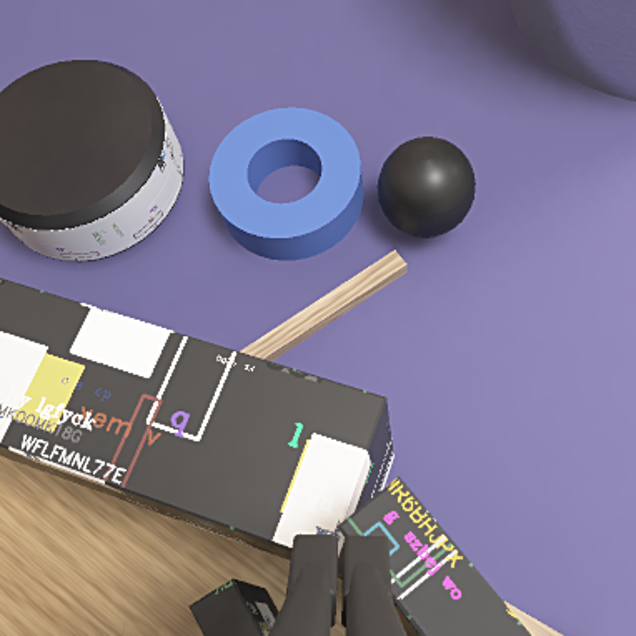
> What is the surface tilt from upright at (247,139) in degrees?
90
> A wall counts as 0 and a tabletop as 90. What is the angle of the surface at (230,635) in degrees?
90
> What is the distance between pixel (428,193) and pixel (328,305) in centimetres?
5.9
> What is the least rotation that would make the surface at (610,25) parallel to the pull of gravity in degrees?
8
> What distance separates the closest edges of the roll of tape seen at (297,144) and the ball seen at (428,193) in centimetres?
0.8
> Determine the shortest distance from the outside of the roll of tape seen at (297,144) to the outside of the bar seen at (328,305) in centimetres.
2.1
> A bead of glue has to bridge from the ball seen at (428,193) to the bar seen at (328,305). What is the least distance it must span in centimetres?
0.8
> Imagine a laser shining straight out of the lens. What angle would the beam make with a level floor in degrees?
65
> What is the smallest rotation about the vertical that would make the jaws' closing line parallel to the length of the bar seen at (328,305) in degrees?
36
